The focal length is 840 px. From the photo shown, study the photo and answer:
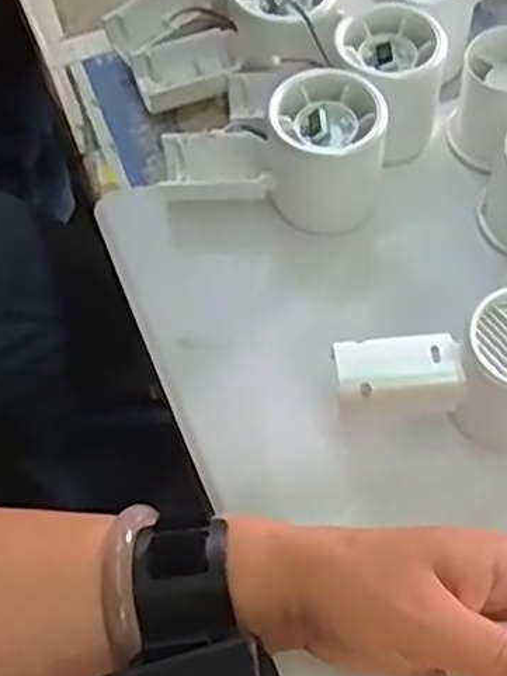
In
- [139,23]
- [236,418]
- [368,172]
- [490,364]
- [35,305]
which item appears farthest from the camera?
[35,305]

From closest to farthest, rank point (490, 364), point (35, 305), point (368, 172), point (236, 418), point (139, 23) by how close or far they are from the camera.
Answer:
point (490, 364) → point (236, 418) → point (368, 172) → point (139, 23) → point (35, 305)

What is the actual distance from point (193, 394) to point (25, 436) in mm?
412

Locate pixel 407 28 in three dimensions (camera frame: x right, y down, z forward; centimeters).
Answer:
(8.3, -16.1, 46.8)

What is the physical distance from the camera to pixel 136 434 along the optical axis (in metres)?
0.820

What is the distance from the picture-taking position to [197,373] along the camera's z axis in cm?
41.3

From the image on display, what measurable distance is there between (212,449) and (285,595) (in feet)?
0.338

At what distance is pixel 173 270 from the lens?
1.478 ft

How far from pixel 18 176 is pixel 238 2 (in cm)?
58.2

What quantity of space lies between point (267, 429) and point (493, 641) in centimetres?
15.9

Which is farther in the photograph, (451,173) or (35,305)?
(35,305)

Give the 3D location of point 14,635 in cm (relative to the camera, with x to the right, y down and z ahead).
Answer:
(-9.0, 11.2, 31.4)

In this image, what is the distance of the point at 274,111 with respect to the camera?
43.2cm

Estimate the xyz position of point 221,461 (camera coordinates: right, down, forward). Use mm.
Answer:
(-15, 57, 388)

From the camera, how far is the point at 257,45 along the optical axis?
48.4 cm

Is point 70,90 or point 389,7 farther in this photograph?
point 70,90

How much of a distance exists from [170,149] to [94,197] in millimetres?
48

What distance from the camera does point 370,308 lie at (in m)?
0.429

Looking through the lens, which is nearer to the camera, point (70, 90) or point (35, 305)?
point (70, 90)

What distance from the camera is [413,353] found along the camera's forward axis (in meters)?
0.365

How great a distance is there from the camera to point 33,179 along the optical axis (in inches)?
39.91

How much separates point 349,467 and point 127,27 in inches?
11.69

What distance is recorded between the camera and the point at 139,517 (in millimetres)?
339
